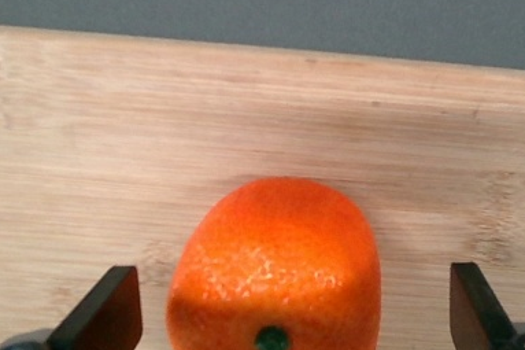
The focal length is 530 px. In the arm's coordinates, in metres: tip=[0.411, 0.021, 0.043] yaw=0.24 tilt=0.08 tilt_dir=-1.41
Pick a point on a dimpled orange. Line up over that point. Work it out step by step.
Dimpled orange: pixel (276, 310)
Going straight down, the gripper lands at: (297, 298)
Gap right in the image ≈ -0.003 m
Gap up in the image ≈ 0.009 m (as if seen from straight overhead; perspective puts the point's pixel below the landing spot)
Image right, in the arm's axes = (cos(yaw), sin(yaw)) = (cos(0.24), sin(0.24)) = (0.971, 0.238)
Image up, in the arm's axes = (-sin(yaw), cos(yaw)) = (-0.238, 0.971)
Move = gap right × image right + gap up × image up = -0.003 × (0.971, 0.238) + 0.009 × (-0.238, 0.971) = (-0.005, 0.008) m
Target = tip + move = (0.411, 0.021) + (-0.005, 0.008) = (0.406, 0.029) m
Distance to move = √((-0.005)² + 0.008²) = 0.009 m
Lined up to begin with (within 0.02 m)? 0.009 < 0.02, so yes
